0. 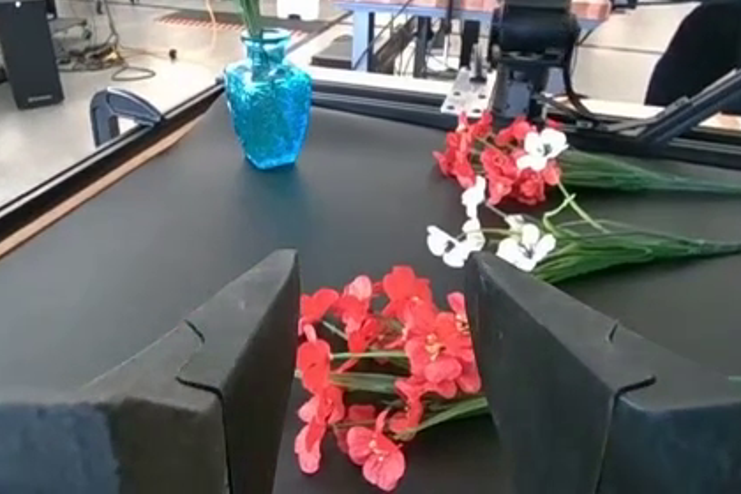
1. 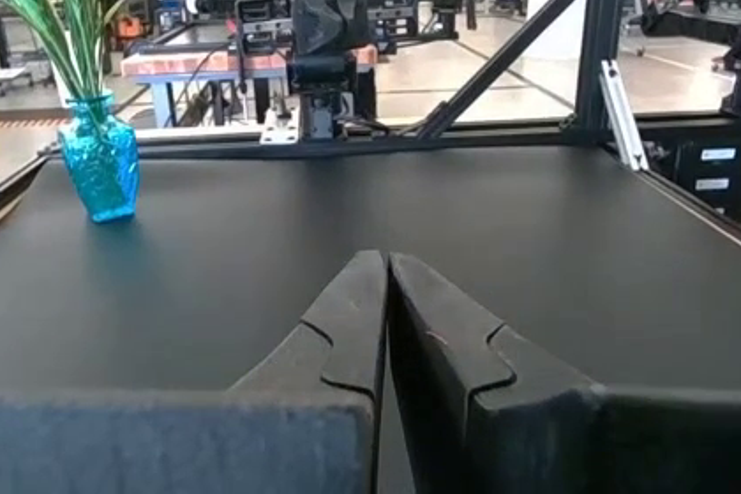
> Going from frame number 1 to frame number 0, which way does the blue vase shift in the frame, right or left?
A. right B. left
A
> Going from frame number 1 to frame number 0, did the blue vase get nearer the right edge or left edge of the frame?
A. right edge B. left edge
A
